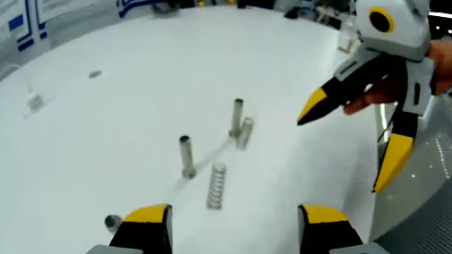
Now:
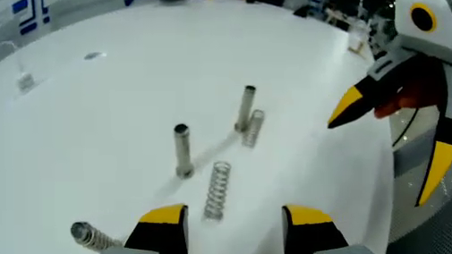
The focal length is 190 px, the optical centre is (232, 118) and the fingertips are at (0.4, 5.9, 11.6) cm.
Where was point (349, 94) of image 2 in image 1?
[315, 95]
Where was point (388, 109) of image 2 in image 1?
[358, 106]
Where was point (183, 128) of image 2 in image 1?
[185, 138]
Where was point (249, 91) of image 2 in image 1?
[238, 103]
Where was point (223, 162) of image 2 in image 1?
[220, 163]
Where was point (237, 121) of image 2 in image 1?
[231, 128]
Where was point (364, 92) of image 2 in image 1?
[329, 92]
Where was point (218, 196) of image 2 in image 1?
[217, 191]
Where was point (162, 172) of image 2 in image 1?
[170, 174]
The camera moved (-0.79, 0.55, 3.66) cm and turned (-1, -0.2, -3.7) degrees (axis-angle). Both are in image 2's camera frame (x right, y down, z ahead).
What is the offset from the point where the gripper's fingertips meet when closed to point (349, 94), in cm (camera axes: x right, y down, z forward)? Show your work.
Same point in image 1: (315, 95)
Lens distortion: too large to triangulate
Depth ~ 16.1 cm
Right of the camera ~ 11.6 cm
Down from the camera ~ -2.3 cm
Offset = (right, down, depth) - fingertips = (11.6, -2.3, 16.1) - (0.4, 5.9, 11.6) = (11.2, -8.2, 4.5) cm
Is that point where the fingertips would close? no
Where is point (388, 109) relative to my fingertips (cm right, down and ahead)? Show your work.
Same point in image 1: (358, 106)
Lens distortion: too large to triangulate
Depth ~ 15.4 cm
Right of the camera ~ 17.0 cm
Down from the camera ~ -0.9 cm
Offset = (right, down, depth) - fingertips = (17.0, -0.9, 15.4) - (0.4, 5.9, 11.6) = (16.6, -6.8, 3.8) cm
Is that point where the fingertips would close? no
